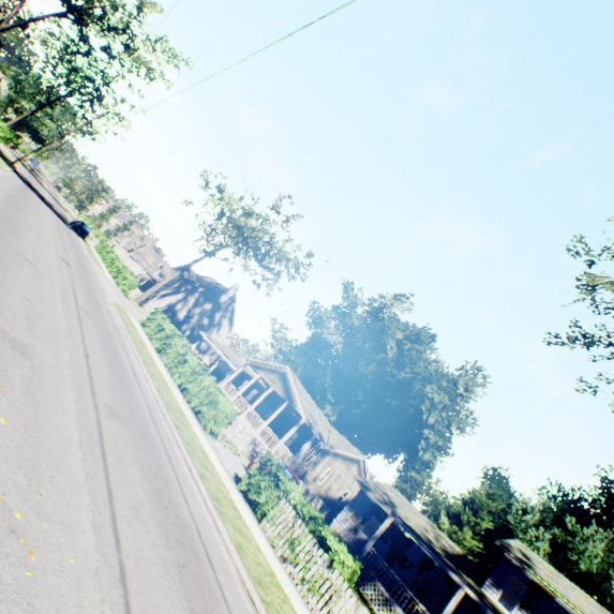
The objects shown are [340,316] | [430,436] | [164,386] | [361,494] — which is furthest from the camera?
[340,316]

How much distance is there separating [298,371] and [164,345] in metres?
45.3

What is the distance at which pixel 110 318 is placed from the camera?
18637mm

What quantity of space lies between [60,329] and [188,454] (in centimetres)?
538

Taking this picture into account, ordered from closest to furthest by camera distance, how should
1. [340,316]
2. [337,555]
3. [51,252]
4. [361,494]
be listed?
1. [337,555]
2. [51,252]
3. [361,494]
4. [340,316]

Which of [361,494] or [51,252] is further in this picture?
[361,494]

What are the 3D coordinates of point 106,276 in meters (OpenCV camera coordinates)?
(-19.10, -2.80, 33.24)

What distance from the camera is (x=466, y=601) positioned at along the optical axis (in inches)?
824

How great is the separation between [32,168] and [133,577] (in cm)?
8687

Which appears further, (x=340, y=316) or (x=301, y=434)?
(x=340, y=316)

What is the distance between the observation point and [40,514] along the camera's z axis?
423 centimetres

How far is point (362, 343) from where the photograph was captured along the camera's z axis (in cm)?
6414

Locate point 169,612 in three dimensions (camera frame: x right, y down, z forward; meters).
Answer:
(-1.93, 4.33, 4.82)

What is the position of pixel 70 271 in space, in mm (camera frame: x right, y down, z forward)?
(-12893, -1891, 19022)

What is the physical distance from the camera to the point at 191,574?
6.02 meters

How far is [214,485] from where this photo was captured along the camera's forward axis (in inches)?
427

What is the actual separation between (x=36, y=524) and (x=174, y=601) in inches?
94.4

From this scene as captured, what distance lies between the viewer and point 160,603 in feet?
15.7

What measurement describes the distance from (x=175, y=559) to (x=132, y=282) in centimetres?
3504

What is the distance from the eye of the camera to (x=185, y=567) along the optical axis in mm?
6062

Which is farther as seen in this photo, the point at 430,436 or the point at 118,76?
the point at 430,436

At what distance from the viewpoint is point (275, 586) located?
8.64m

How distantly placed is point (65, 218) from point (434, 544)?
57.3 meters
